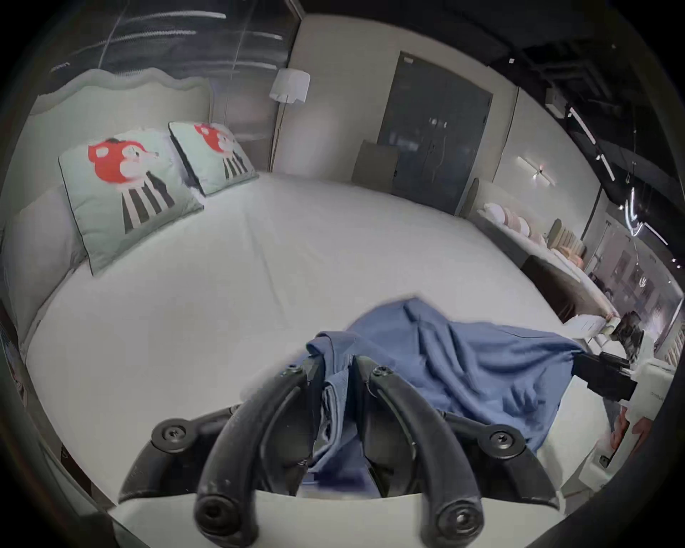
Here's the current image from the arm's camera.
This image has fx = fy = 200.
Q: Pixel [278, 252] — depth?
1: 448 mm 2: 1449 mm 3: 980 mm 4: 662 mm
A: 1
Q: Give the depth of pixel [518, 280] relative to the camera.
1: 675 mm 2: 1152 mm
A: 1
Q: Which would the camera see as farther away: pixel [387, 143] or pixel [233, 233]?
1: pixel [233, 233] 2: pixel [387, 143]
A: 2
